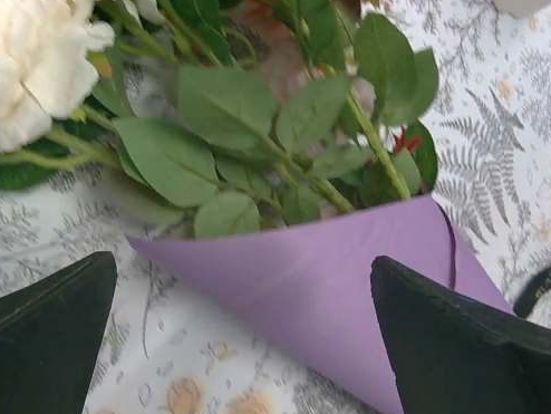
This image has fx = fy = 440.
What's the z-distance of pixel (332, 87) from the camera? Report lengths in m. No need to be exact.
0.20 meters
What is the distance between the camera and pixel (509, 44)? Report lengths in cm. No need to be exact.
37 centimeters
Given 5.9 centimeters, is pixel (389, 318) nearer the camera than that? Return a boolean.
false
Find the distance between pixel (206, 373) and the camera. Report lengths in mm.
222 millimeters
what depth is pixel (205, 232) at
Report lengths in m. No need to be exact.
0.19 meters
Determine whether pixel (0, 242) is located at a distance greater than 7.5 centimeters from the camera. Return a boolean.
true
